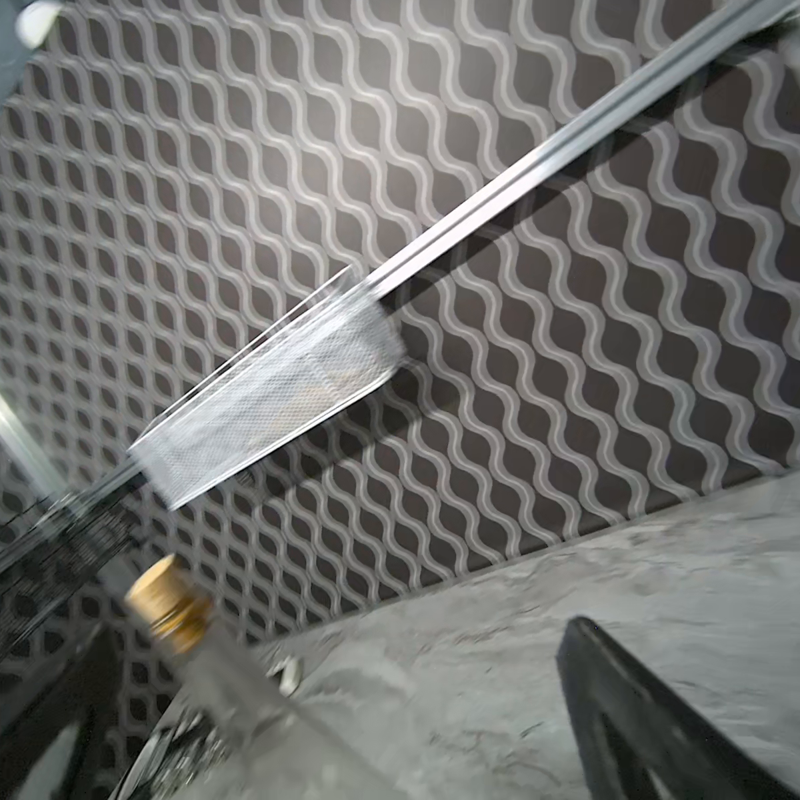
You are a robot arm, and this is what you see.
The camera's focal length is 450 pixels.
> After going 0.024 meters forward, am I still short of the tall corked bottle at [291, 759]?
Yes.
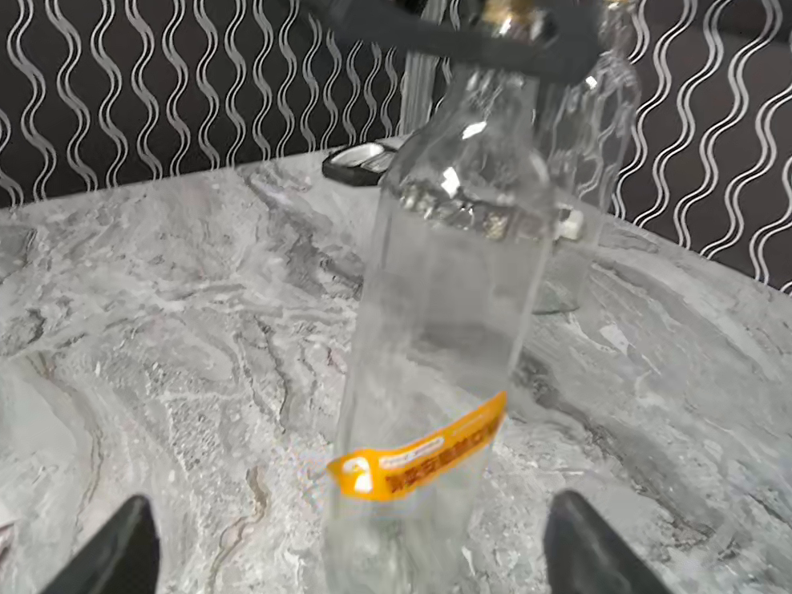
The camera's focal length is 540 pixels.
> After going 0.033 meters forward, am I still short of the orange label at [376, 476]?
Yes.
